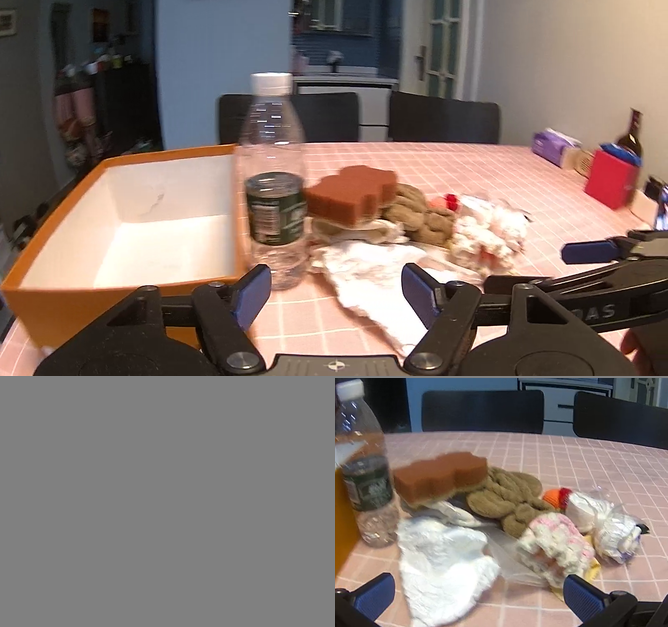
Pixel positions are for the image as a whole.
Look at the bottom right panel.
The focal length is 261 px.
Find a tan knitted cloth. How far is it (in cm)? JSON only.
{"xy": [509, 502], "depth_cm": 33.9}
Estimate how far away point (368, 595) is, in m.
0.099
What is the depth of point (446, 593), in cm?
27.2
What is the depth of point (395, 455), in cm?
66.2
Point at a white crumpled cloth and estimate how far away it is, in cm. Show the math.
Location: (442, 568)
Edges: (401, 577), (496, 561)
Apparent size = sqrt((496 - 401)^2 + (577 - 561)^2) = 96 px
Real size: about 11.0 cm
Distance from the camera = focal length * real size / apparent size = 261 * 11.0 / 96 = 29.9 cm
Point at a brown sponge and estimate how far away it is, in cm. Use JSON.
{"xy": [440, 477], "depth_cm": 29.8}
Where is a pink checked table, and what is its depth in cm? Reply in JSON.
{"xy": [624, 474], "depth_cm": 52.5}
